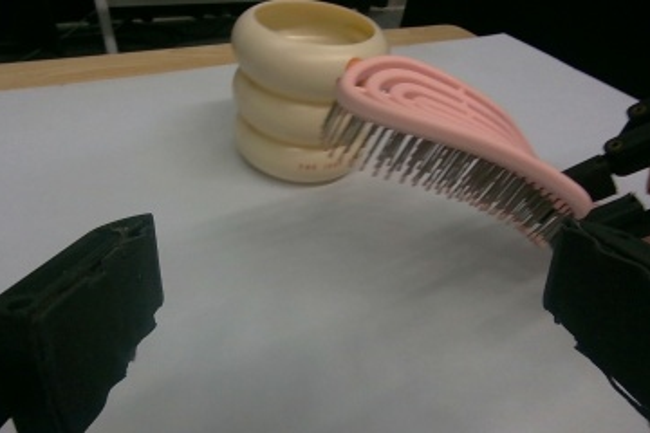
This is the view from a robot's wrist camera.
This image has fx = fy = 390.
How long is the brush at its longest point? Tell me briefly.
=> My estimate is 10.6 centimetres.
